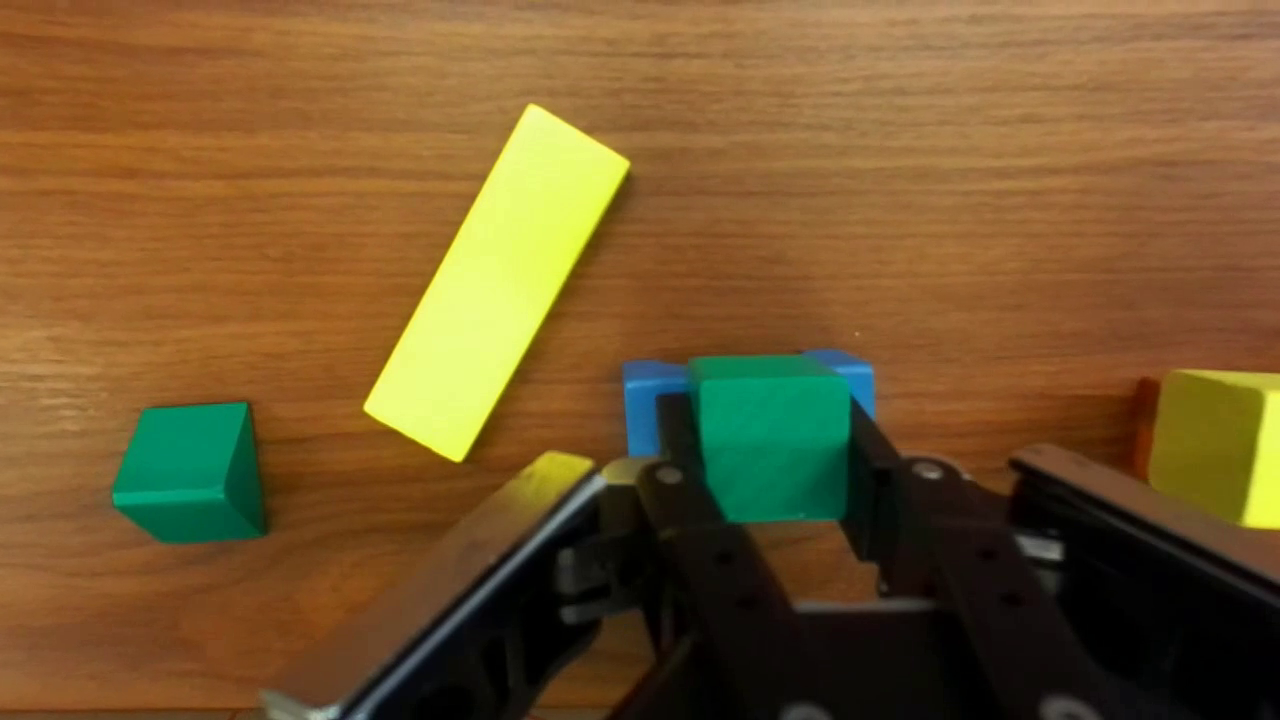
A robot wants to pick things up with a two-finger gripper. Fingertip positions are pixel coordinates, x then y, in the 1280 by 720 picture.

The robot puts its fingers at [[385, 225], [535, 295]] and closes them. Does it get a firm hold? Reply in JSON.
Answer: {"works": false, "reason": "finger_hits_object"}

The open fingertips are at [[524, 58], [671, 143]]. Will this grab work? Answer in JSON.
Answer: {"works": false, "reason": "slips"}

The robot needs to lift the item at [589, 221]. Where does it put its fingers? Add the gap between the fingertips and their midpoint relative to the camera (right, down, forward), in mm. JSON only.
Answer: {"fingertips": [[415, 237], [585, 336]], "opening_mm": 52, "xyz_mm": [-38, -20, 198]}

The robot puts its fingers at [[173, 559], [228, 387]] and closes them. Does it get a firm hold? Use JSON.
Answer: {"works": false, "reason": "slips"}

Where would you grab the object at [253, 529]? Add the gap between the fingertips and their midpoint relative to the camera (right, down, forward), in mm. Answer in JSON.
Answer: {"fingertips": [[109, 482], [293, 472]], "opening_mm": 51, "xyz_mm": [-122, 32, 204]}

